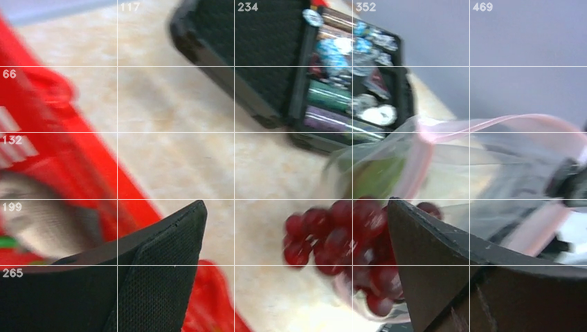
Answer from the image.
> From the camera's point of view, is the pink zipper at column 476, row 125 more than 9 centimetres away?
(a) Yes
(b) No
a
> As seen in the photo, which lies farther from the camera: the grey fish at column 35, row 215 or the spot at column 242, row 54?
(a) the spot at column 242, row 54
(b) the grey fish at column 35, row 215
a
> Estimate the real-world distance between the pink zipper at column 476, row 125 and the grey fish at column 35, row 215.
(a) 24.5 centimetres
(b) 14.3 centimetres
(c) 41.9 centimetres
c
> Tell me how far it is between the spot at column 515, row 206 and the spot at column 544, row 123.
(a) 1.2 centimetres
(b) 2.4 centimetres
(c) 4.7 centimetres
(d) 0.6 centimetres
c
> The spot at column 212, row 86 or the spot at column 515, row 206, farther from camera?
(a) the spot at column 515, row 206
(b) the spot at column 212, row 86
b
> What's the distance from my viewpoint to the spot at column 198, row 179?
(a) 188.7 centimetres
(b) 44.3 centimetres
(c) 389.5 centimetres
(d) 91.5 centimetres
b
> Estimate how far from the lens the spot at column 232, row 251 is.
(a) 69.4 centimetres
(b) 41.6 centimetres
b
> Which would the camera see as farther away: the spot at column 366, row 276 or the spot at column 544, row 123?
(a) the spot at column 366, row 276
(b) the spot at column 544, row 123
a
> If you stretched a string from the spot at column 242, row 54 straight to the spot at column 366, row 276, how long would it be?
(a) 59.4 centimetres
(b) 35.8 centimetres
b
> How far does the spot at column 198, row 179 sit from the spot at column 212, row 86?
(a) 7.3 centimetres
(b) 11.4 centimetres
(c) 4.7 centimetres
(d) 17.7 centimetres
d
